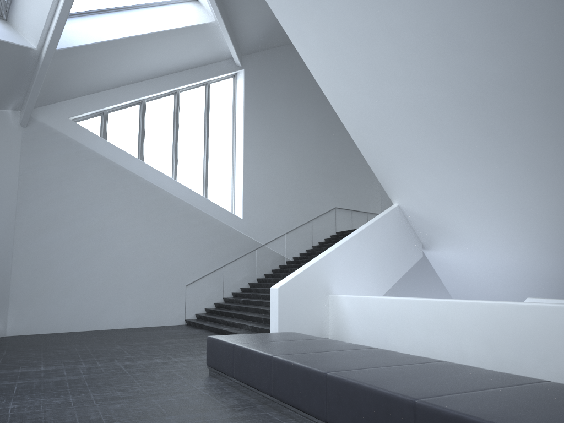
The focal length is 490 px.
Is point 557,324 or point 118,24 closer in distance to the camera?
point 557,324

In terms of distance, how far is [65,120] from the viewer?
1414cm

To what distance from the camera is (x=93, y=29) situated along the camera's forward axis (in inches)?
525

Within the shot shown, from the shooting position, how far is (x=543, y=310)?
6598mm

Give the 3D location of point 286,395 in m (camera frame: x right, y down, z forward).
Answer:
(0.04, 1.89, 5.03)

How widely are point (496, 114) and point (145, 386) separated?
288 inches

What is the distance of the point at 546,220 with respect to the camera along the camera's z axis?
33.4 feet

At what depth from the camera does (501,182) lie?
33.6ft

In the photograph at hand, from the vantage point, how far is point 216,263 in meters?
17.1

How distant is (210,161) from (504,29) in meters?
12.5

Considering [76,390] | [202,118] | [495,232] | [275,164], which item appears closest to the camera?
[76,390]

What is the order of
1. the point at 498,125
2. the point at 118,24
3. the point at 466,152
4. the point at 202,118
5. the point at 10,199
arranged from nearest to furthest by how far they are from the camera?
the point at 498,125 → the point at 466,152 → the point at 10,199 → the point at 118,24 → the point at 202,118

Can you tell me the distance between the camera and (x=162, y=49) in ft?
50.0

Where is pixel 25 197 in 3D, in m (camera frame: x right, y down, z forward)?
(-6.93, -0.38, 13.21)

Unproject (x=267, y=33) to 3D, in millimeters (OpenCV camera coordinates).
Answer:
(-563, -6854, 18847)

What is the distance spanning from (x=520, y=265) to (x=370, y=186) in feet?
37.9

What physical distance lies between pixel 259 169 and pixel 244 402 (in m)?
13.9

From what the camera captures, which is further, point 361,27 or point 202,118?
point 202,118

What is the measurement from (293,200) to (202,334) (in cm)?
838

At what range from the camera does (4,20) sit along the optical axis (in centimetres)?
1177

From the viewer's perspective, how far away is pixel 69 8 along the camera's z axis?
436 inches

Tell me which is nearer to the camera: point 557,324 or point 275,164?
point 557,324

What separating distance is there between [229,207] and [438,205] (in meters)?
8.26
